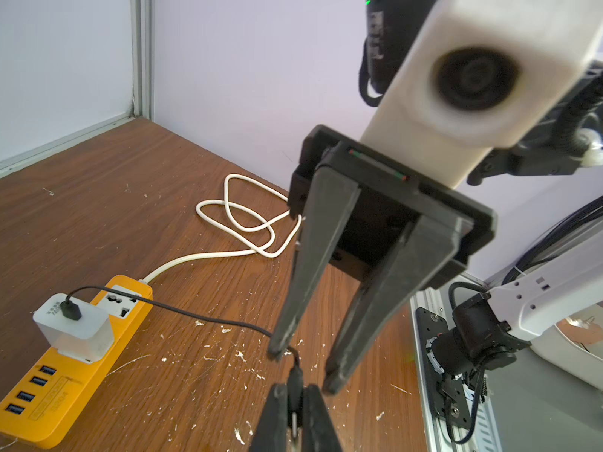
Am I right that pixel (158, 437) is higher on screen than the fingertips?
no
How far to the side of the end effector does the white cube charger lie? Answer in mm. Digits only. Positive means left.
180
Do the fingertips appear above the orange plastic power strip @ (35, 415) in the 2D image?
yes
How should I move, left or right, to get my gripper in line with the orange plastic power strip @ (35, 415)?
left
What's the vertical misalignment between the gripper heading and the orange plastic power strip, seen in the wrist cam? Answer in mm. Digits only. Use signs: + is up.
-126
